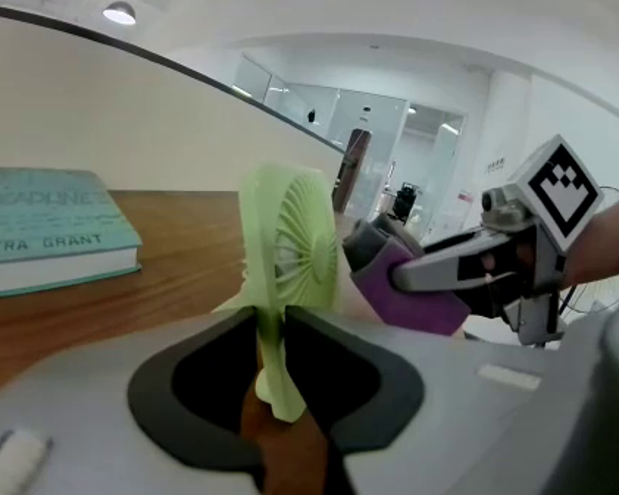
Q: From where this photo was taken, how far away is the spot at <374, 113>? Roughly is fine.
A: 333 cm
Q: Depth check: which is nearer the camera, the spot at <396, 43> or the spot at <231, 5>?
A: the spot at <396, 43>
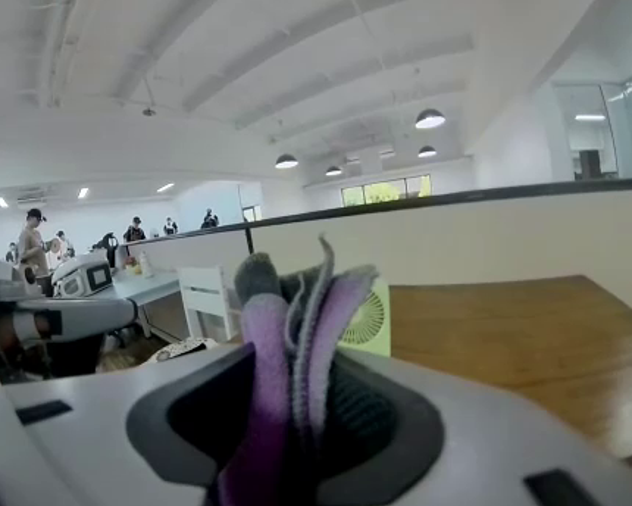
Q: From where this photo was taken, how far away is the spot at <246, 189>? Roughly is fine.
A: 561 cm
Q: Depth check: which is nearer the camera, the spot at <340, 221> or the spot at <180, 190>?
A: the spot at <340, 221>
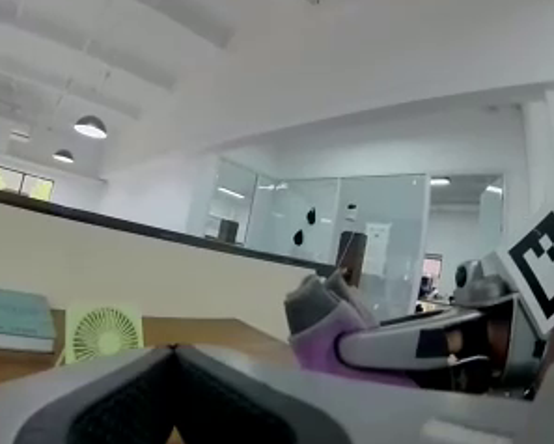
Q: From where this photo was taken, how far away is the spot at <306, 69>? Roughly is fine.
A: 258 cm
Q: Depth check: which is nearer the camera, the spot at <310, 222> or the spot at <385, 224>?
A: the spot at <385, 224>
